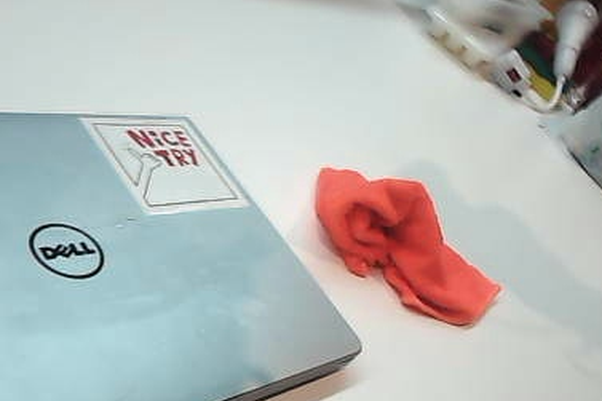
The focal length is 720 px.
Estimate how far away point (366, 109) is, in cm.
78.8
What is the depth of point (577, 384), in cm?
62.6
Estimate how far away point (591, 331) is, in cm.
71.1
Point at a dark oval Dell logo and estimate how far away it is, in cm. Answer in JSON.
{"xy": [69, 251], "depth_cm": 40.0}
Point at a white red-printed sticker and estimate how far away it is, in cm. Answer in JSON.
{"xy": [165, 163], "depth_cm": 50.1}
